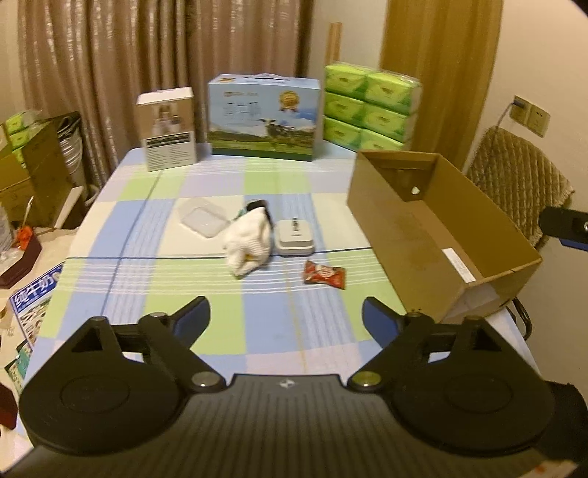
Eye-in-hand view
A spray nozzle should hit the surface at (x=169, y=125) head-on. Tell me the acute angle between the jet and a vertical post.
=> About 90 deg
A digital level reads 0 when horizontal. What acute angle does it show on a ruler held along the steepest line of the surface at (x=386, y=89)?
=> About 85 deg
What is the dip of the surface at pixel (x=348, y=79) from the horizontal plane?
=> About 87 deg
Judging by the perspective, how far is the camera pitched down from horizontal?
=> About 43 deg
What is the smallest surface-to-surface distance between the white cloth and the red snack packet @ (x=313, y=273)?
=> About 5.9 centimeters
